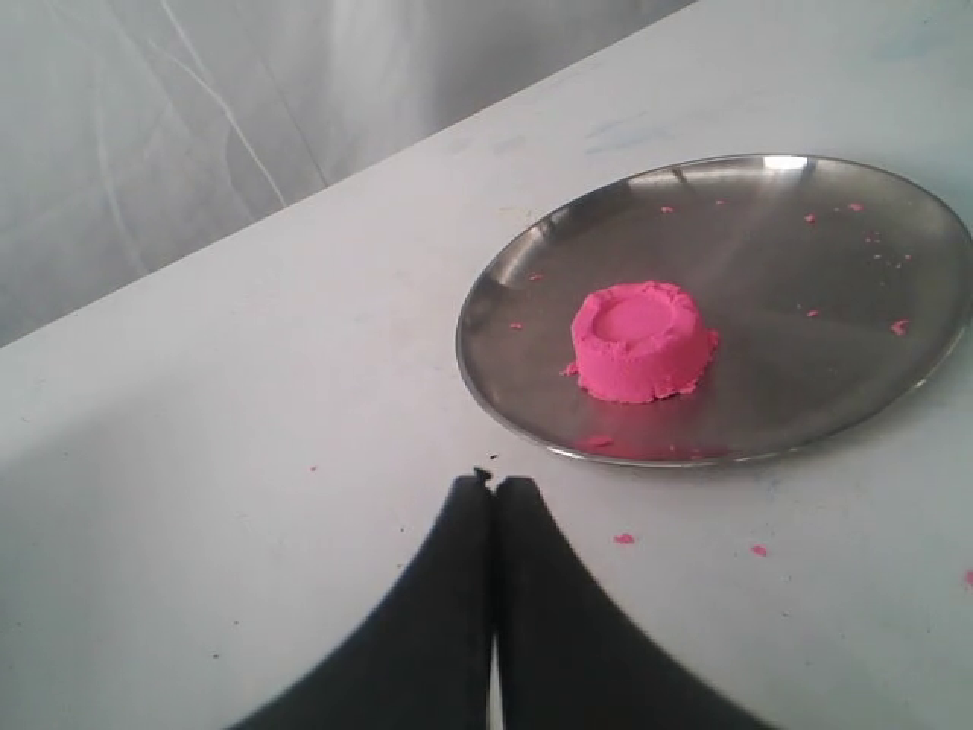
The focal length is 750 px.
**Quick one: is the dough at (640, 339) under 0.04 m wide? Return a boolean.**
false

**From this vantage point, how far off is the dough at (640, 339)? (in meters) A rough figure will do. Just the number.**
0.35

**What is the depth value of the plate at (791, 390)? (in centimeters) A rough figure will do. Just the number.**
33

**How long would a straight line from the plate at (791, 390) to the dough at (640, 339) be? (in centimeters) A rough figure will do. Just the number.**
7

